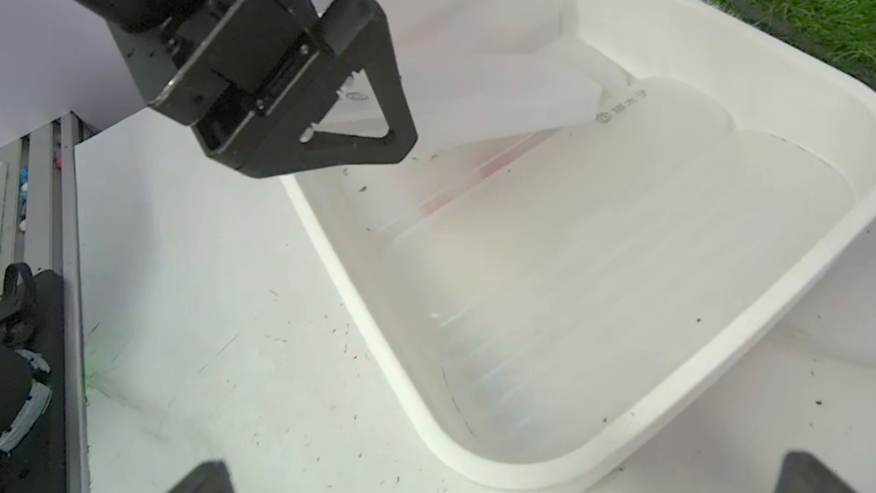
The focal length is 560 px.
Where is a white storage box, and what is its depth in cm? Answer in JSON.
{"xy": [564, 274], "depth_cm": 29.8}
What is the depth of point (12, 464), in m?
0.31
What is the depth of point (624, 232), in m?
0.31
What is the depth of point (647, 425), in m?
0.19
